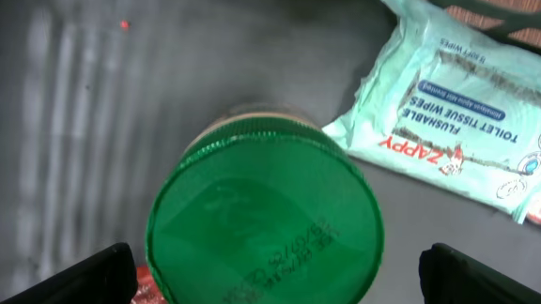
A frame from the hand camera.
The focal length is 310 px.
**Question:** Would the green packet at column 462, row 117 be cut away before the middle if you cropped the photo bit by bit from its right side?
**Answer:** yes

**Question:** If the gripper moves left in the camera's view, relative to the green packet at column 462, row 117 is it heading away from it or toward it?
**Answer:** away from it

